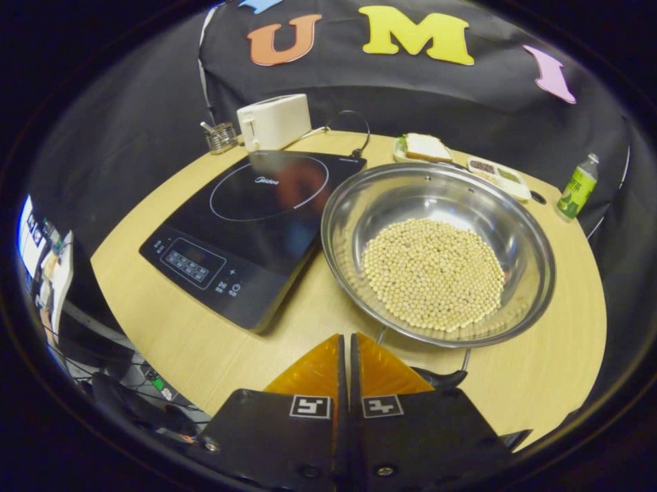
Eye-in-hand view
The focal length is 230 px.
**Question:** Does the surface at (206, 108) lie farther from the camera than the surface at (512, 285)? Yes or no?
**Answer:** yes

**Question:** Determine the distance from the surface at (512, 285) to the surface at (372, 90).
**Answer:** approx. 0.748m

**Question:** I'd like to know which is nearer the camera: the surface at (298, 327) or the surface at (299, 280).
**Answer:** the surface at (298, 327)

